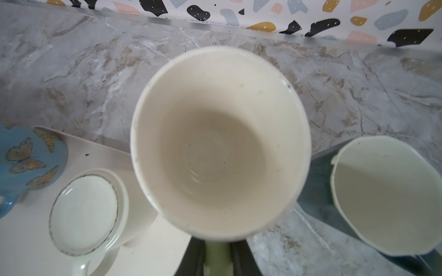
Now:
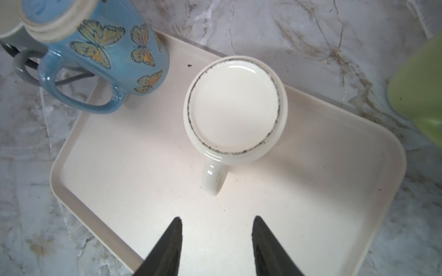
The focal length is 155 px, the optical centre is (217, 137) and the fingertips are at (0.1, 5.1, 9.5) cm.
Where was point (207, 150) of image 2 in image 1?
[65, 255]
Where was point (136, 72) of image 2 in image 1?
[22, 179]
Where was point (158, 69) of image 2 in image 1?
[52, 166]
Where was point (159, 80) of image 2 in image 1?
[55, 174]
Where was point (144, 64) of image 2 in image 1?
[31, 170]
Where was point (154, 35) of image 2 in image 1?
[43, 141]
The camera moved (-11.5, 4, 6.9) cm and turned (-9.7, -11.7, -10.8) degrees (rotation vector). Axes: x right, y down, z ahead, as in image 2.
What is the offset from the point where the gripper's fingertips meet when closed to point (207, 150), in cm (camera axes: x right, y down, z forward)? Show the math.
In image 1: (65, 255)
Lens distortion: small
Without the rotation = (65, 255) rotated by (9.7, 11.7, 10.8) degrees = (114, 184)
Shift in x = 114 − 207 = -93 px
Pixels from centre = 114 − 217 = -103 px
Depth = (focal length × move right − pixels from centre × move ahead) ÷ shift = (155 × (-11.5) − (-103) × 6.9) ÷ (-93) = (-1782.5 − (-710.7)) ÷ (-93) = -1071.8 ÷ (-93) = 11.5 cm
Right of the camera = (x − centre x) × depth ÷ focal length = (207 − 217) × 11.5 ÷ 155 = -0.7 cm
Down from the camera = (y − centre y) × depth ÷ focal length = (150 − 137) × 11.5 ÷ 155 = 1.0 cm
From the fingertips = (right, down, depth) − fingertips = (-0.7, 1.0, 11.5) − (0.1, 5.1, 9.5) = (-0.8, -4.1, 2.0) cm
If I closed now, would that point be between the fingertips? no
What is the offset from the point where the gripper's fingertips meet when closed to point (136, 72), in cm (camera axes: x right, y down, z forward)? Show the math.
In image 1: (22, 179)
Lens distortion: small
Without the rotation = (22, 179) rotated by (9.7, 11.7, 10.8) degrees = (88, 120)
Shift in x = 88 − 136 = -48 px
Pixels from centre = 88 − 217 = -129 px
Depth = (focal length × move right − pixels from centre × move ahead) ÷ shift = (155 × (-11.5) − (-129) × 6.9) ÷ (-48) = (-1782.5 − (-890.1)) ÷ (-48) = -892.4 ÷ (-48) = 18.6 cm
Right of the camera ≈ -9.8 cm
Down from the camera ≈ -7.2 cm
From the fingertips = (right, down, depth) − fingertips = (-9.8, -7.2, 18.6) − (0.1, 5.1, 9.5) = (-9.9, -12.3, 9.1) cm
If I closed now, would that point be between the fingertips? no
